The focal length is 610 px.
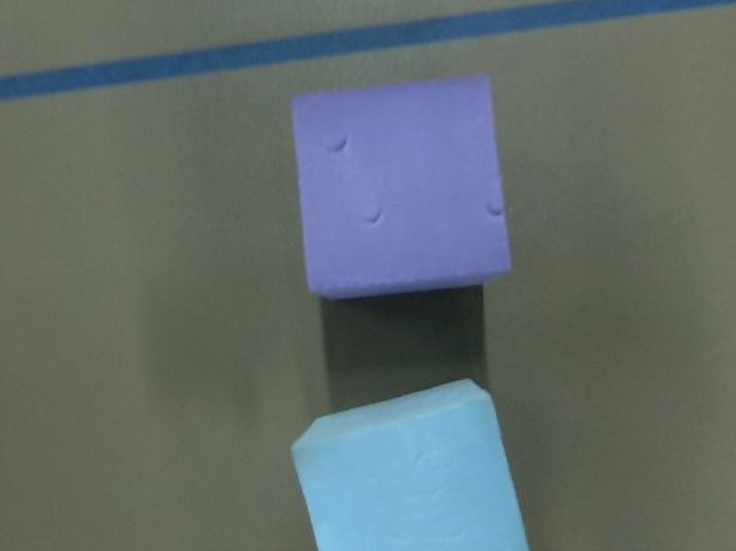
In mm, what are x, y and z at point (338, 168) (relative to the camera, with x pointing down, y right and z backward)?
(-32, -9, -182)

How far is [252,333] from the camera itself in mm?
240

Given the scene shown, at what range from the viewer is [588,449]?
232 mm

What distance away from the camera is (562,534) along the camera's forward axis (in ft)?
0.757

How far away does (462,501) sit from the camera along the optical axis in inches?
6.86

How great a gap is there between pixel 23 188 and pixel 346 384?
0.152m

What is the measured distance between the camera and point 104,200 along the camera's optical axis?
0.804 feet

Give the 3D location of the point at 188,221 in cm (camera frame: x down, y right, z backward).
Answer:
(-2.1, -7.1, -24.3)

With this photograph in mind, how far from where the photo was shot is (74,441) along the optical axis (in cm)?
23.9

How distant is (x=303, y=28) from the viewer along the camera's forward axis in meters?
0.247

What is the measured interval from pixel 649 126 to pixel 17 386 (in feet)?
0.882

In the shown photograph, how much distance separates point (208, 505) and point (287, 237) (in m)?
0.108

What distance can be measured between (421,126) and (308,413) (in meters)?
0.119

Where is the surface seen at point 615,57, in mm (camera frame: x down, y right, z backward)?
(-86, 98, -241)

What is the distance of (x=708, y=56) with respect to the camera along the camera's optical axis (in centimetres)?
24.0

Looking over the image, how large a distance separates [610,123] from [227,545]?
22.1 cm

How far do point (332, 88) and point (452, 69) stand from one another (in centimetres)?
4.9

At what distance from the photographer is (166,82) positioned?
0.247 meters
